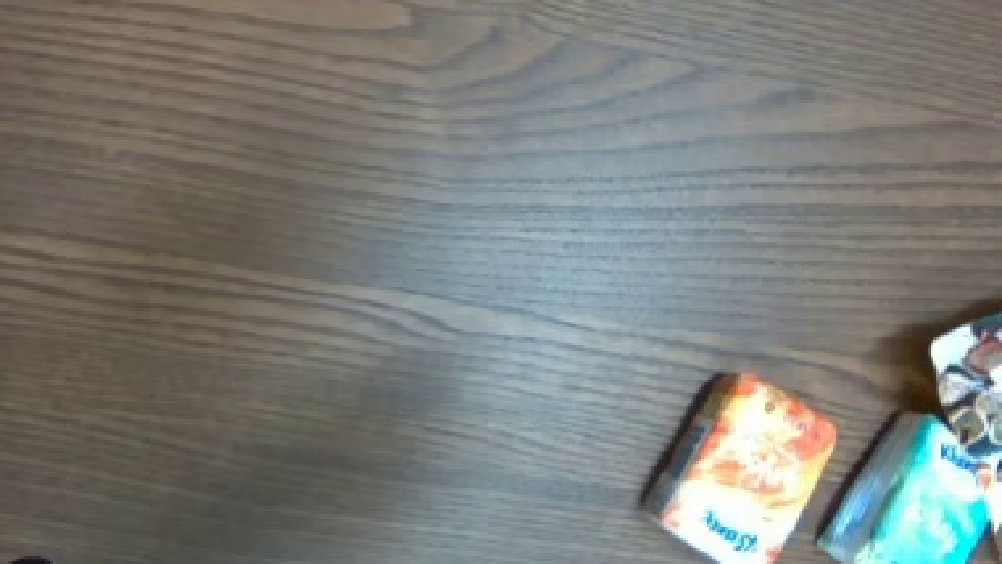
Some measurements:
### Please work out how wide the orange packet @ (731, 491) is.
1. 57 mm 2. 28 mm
1. 57 mm

